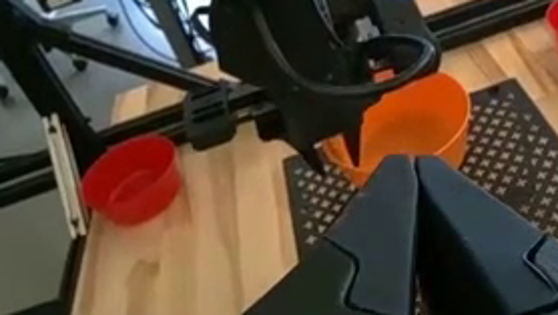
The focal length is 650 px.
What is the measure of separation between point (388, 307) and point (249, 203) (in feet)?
2.32

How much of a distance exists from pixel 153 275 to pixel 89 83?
2509 mm

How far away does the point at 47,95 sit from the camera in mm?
832

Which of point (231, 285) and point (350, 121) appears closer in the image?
point (350, 121)

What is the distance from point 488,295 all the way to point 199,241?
69.0 centimetres

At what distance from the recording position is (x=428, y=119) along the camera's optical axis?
520 mm

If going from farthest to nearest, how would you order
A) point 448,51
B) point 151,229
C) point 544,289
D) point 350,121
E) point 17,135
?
point 17,135, point 448,51, point 151,229, point 350,121, point 544,289

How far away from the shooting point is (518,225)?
0.08 m

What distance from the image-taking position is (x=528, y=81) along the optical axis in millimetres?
746

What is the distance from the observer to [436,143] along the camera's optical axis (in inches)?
20.32

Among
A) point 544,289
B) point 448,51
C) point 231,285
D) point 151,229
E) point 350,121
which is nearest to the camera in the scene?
point 544,289

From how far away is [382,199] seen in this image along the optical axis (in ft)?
0.29

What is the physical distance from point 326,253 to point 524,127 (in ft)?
1.54

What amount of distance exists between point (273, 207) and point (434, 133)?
271 mm

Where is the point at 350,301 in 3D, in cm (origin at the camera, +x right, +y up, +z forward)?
(0.7, -1.4, 6.4)

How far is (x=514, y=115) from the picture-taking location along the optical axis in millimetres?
519

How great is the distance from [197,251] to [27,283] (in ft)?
5.27

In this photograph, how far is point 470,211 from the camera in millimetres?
83

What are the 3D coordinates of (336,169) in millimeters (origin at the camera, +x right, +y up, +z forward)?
(49, -9, 547)

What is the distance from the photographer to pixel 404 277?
6.8 cm

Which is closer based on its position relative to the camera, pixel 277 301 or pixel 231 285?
pixel 277 301

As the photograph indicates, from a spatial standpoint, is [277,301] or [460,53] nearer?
[277,301]

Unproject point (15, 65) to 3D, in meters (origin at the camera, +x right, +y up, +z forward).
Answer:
(-0.302, 0.109, 0.796)
